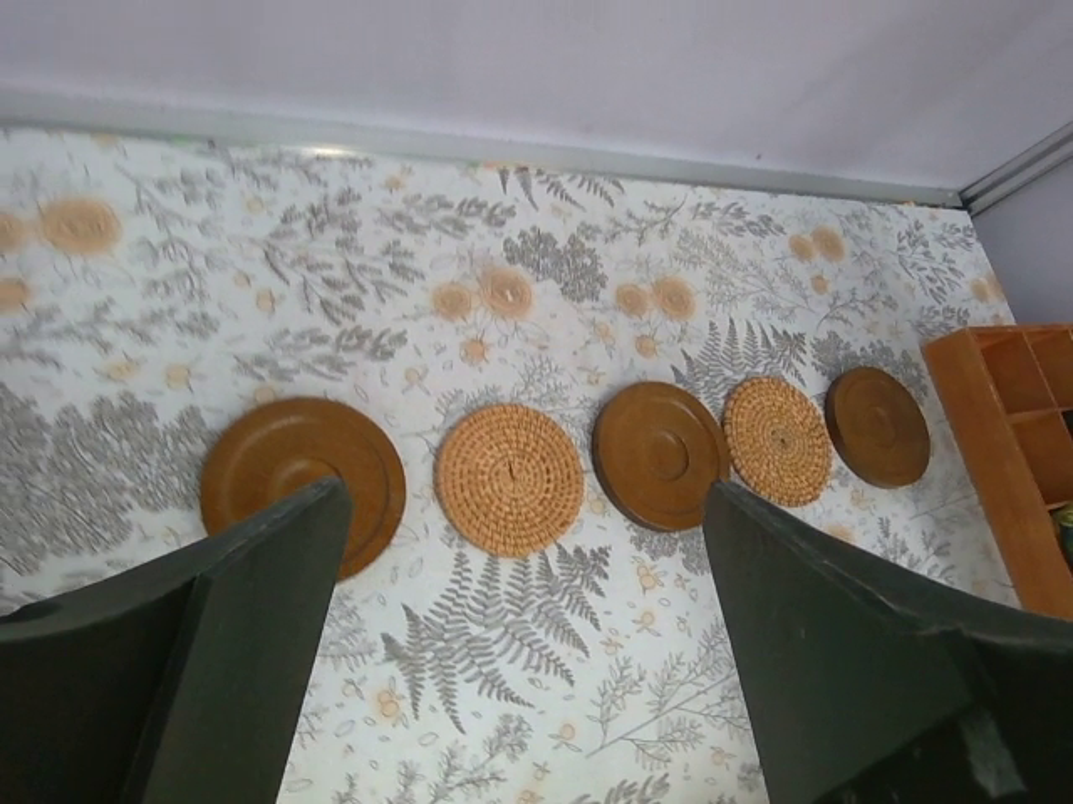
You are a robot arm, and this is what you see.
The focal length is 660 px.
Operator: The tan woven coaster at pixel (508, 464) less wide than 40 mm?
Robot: no
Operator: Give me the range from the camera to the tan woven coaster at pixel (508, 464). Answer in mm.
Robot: 417
